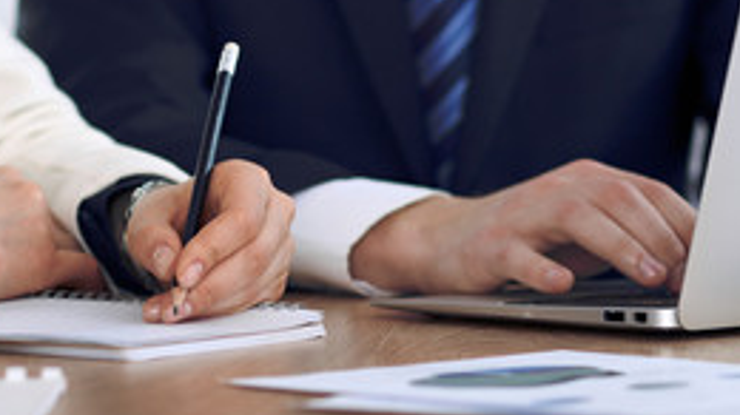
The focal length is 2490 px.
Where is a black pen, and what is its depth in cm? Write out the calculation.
Pixel: (209, 137)
Edge pixels: (186, 243), (231, 44)
Size in pixels = √((231 - 186)² + (243 - 44)²) = 204 px
True size ≈ 10.7 cm
Distance = focal length × true size / size in pixels = 2490 × 10.7 / 204 = 130.6 cm
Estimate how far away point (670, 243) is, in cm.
136.7
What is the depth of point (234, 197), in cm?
132.4
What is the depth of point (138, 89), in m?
1.82
